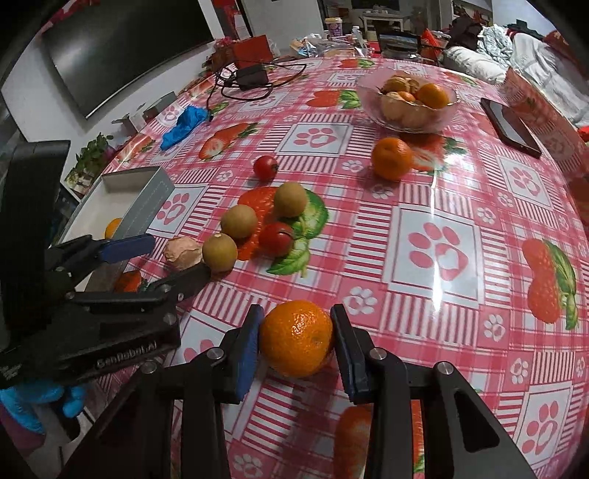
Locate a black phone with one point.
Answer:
(510, 127)

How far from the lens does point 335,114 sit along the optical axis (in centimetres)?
24.9

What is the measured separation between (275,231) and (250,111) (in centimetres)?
27.2

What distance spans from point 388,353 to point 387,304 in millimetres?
53

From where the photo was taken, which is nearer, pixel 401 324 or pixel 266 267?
pixel 401 324

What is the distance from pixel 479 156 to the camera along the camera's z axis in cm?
17.1

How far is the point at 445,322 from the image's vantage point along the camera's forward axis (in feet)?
0.36

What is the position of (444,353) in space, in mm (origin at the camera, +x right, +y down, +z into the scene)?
(84, 58, 101)

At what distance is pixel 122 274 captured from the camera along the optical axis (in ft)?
0.61

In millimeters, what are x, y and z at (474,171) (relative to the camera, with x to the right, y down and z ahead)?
(174, -79, 162)

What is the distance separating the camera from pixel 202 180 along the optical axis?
0.752ft

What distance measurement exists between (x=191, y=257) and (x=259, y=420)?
0.12 metres

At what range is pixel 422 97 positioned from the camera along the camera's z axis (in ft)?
0.54

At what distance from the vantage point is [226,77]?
1.540ft

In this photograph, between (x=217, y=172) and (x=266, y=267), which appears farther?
(x=217, y=172)

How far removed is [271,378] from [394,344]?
0.239ft

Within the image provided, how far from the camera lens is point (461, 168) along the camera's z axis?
16.7 cm

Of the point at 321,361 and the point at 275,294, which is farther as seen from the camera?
the point at 275,294
